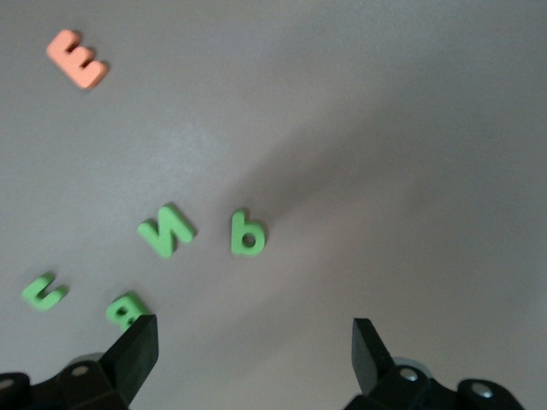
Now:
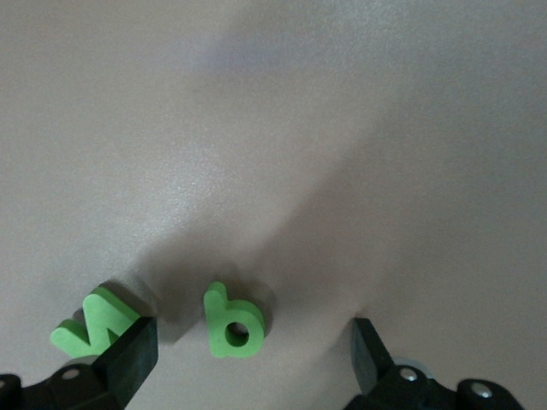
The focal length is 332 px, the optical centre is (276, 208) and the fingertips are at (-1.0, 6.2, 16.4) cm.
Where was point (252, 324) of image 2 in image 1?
[259, 234]
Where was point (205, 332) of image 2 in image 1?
[228, 239]
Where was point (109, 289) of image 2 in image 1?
[172, 206]
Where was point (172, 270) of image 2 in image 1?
[212, 200]
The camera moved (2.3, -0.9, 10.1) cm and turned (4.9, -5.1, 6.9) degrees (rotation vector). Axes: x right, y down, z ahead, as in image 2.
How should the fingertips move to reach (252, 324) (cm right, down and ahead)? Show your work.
Same point in image 1: (259, 234)
Lens distortion: small
Corrected for the turn = (259, 234) rotated by (-4.9, 5.1, -6.9) degrees = (294, 263)
Parallax in y = 263 - 324 = -61 px
Pixels from centre = 263 - 208 = 55 px
Depth = (focal length * move down - pixels from centre * move ahead) / parallax = (332 * (-0.9) - 55 * 10.1) / (-61) = (-298.8 - 555.5) / (-61) = -854.3 / (-61) = 14.0 cm
Right of the camera = (x - centre x) * depth / focal length = (252 - 276) * 14.0 / 332 = -1.0 cm
Down from the camera = (y - centre y) * depth / focal length = (324 - 208) * 14.0 / 332 = 4.9 cm
Offset = (right, down, depth) - fingertips = (-1.0, 4.9, 14.0) - (-1.0, 6.2, 16.4) = (0.0, -1.3, -2.4) cm
If I closed now, would that point be between the fingertips? maybe
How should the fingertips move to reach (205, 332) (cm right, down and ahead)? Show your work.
Same point in image 1: (228, 239)
Lens distortion: small
Corrected for the turn = (228, 239) rotated by (-4.9, 5.1, -6.9) degrees = (263, 271)
Parallax in y = 271 - 332 = -61 px
Pixels from centre = 271 - 208 = 63 px
Depth = (focal length * move down - pixels from centre * move ahead) / parallax = (332 * (-0.9) - 63 * 10.1) / (-61) = (-298.8 - 636.3) / (-61) = -935.1 / (-61) = 15.3 cm
Right of the camera = (x - centre x) * depth / focal length = (205 - 276) * 15.3 / 332 = -3.3 cm
Down from the camera = (y - centre y) * depth / focal length = (332 - 208) * 15.3 / 332 = 5.7 cm
Offset = (right, down, depth) - fingertips = (-3.3, 5.7, 15.3) - (-1.0, 6.2, 16.4) = (-2.3, -0.5, -1.1) cm
If I closed now, would that point be between the fingertips? maybe
